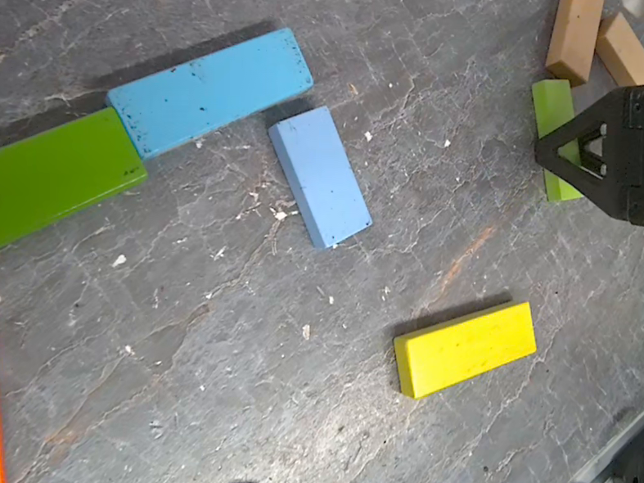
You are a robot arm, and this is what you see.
<question>The scattered building blocks at <211, 91> — how long is it?</question>
<answer>3.3in.</answer>
<question>Tell me how far into the scene the scattered building blocks at <211, 91> sits, measured from the camera.</question>
<answer>9.4in.</answer>
